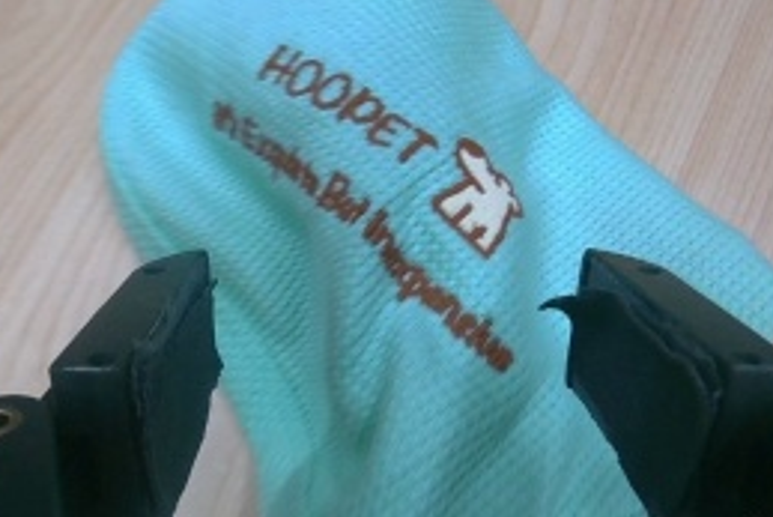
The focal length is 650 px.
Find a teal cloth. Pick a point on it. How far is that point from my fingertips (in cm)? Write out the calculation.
Where the fingertips would meet: at (408, 345), depth ≈ 11.2 cm
Teal cloth: at (350, 144), depth ≈ 13.5 cm
Forward = object depth − fingertip depth = 13.5 − 11.2 = 2.3 cm
Right of the fingertips ≈ -1.0 cm
Down from the fingertips ≈ -4.0 cm
Straight-line distance = √(forward² + right² + down²) = √(2.3² + (-1.0)² + (-4.0)²) = 4.7 cm
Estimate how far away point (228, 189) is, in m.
0.162
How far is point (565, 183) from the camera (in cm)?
15.6
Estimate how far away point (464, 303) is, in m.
0.123
